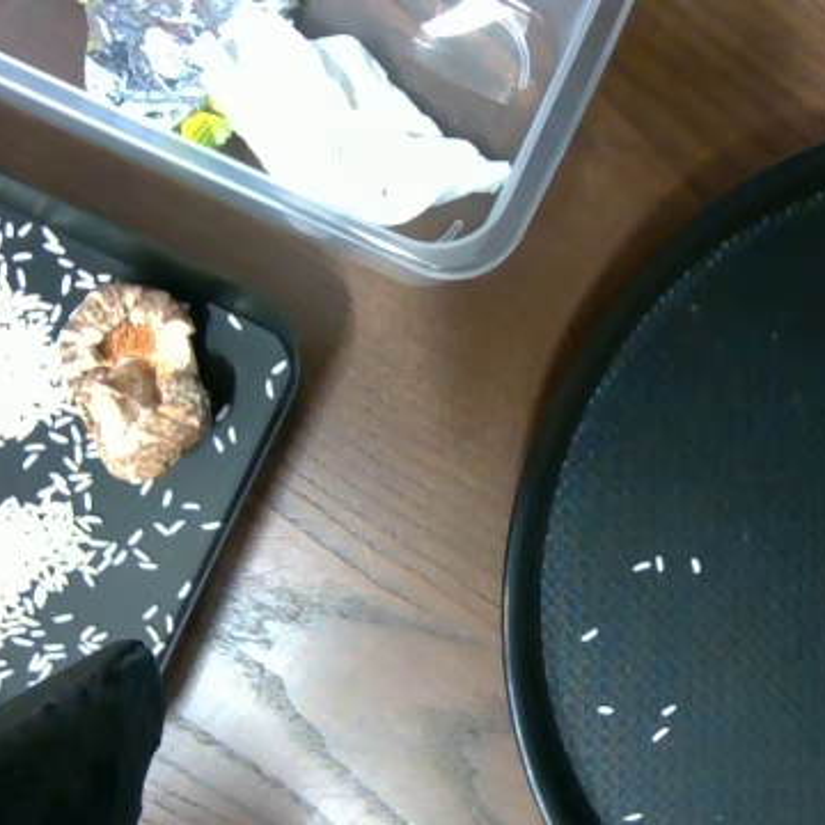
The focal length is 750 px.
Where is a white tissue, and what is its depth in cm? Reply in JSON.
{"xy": [354, 150], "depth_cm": 24.5}
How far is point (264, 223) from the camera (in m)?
0.265
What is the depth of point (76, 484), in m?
0.255
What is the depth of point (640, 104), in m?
0.283
